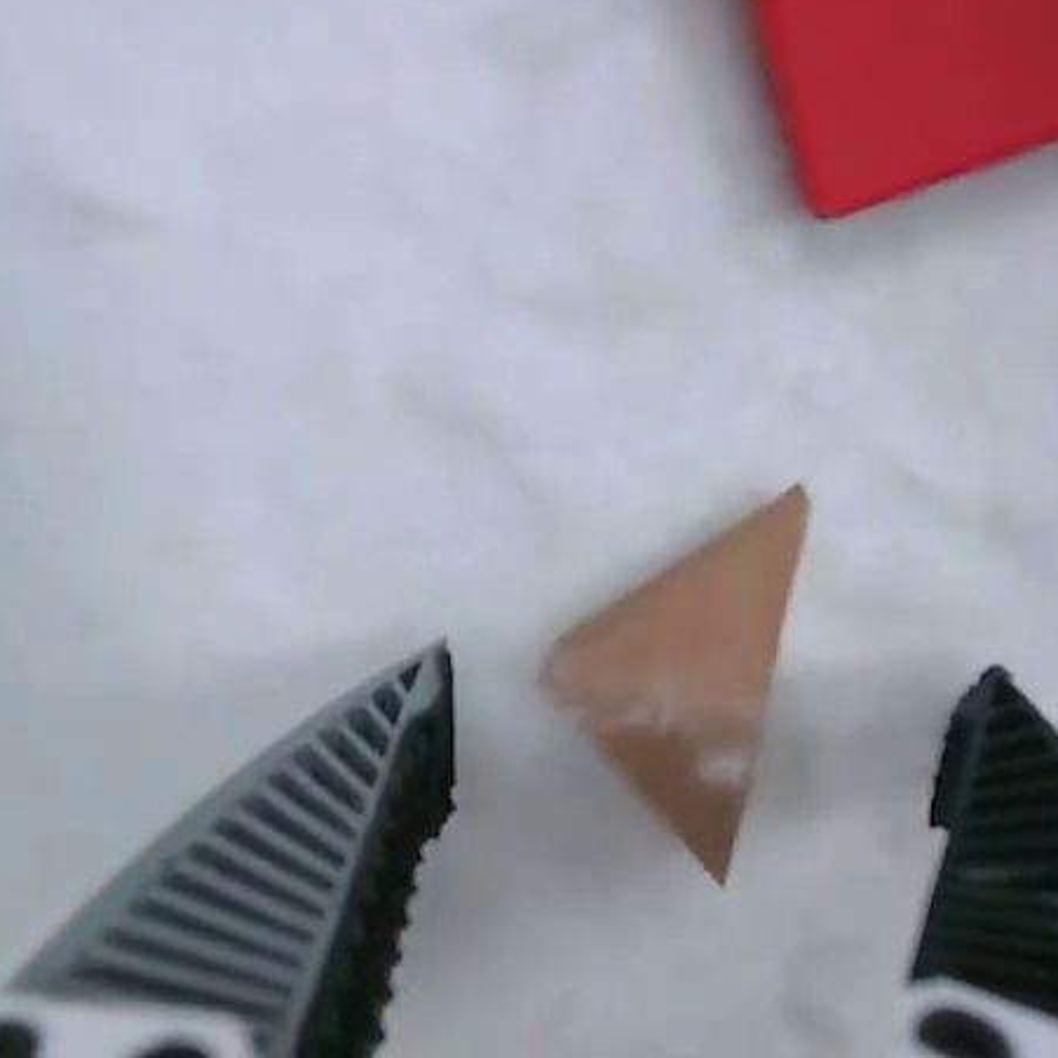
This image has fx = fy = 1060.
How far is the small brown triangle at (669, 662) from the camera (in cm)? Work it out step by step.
Physical size: about 2.5 cm
Endpoints: (559, 638), (769, 685)
Size in the image = sqrt((769 - 559)^2 + (685 - 638)^2) = 215 px
Depth = focal length * physical size / size in the image = 1060 * 2.5 / 215 = 12.3 cm
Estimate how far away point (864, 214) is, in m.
0.11
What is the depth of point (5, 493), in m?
0.13
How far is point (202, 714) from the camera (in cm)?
13.4
